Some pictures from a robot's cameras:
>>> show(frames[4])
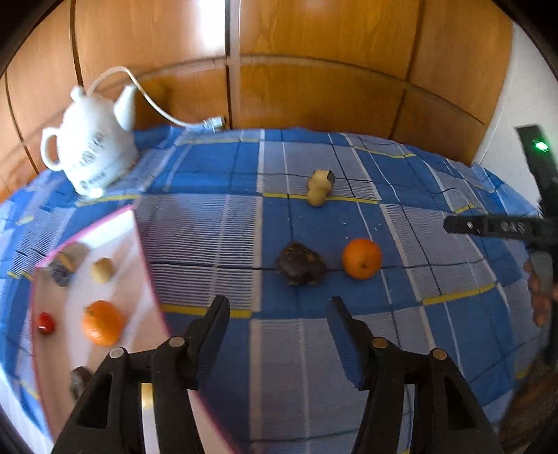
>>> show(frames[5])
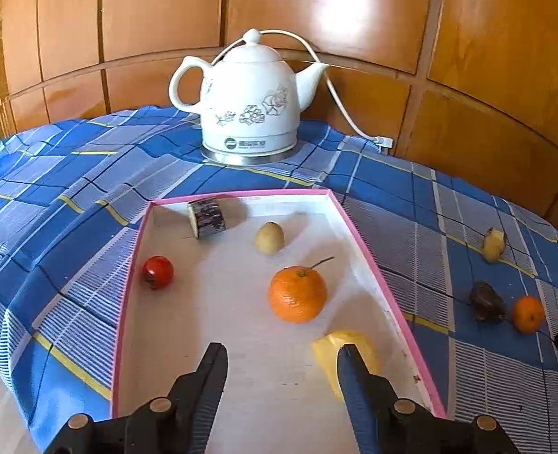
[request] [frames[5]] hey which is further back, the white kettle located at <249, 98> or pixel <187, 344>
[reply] the white kettle located at <249, 98>
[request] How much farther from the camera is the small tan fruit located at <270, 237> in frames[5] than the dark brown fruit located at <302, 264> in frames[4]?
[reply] 75mm
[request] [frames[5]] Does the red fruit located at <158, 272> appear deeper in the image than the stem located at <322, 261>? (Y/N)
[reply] N
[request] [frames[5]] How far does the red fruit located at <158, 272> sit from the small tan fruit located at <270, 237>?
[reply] about 101mm
